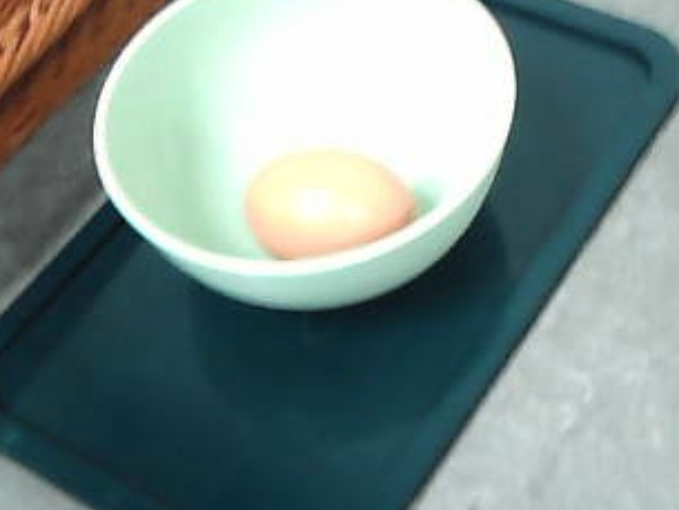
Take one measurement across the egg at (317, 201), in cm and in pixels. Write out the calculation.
Real size ≈ 5.3 cm
Edge pixels: (248, 213), (406, 187)
Size in pixels = √((406 - 248)² + (213 - 187)²) = 160 px
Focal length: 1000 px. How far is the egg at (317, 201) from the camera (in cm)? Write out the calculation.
Depth = focal length · real size / size in pixels = 1000 · 5.3 / 160 = 33.1 cm
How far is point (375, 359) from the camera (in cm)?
34.0
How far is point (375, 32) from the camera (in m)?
0.35
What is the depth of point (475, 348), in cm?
33.8
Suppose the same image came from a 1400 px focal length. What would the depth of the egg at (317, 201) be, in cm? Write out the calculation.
Depth = focal length · real size / size in pixels = 1400 · 5.3 / 160 = 46.4 cm
